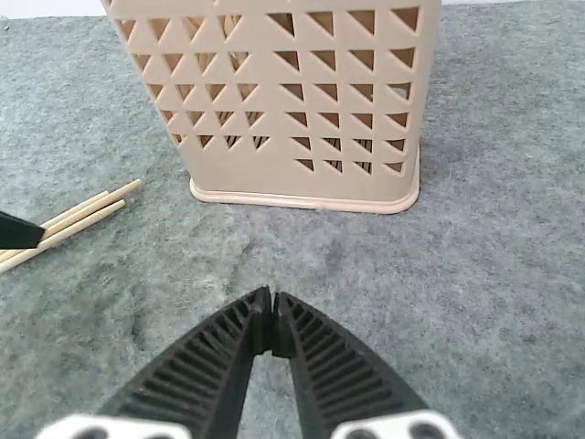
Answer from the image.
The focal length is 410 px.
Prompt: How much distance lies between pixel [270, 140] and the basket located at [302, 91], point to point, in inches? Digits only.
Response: 1.4

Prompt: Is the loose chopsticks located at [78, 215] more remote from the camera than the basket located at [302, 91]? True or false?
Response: True

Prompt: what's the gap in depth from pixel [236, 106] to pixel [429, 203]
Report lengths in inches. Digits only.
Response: 1.5

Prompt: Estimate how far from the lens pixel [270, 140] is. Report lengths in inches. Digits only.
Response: 8.3

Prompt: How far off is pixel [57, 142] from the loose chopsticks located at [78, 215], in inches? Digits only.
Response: 3.6

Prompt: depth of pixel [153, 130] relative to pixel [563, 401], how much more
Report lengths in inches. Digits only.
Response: 5.7

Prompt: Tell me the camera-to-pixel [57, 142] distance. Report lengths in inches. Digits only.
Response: 12.4

